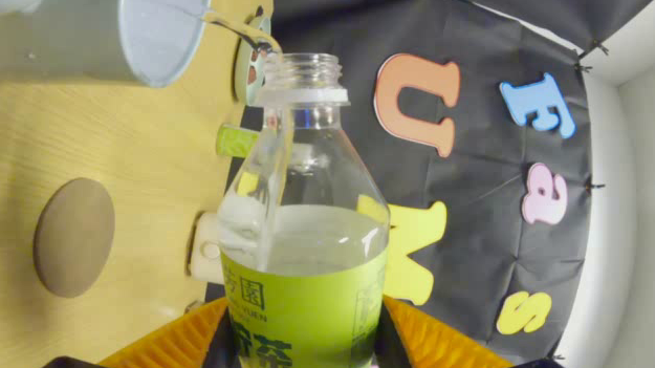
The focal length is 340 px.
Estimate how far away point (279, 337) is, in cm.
9.9
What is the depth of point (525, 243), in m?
0.909
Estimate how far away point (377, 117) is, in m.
0.896
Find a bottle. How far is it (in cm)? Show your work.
Pixel: (303, 216)
Edge pixels: (220, 245), (387, 245)
Span in pixels = 387 − 220 = 167 px
Real span ≈ 5.4 cm
Depth = focal length × real span ÷ span in pixels = 340 × 5.4 ÷ 167 = 11.0 cm
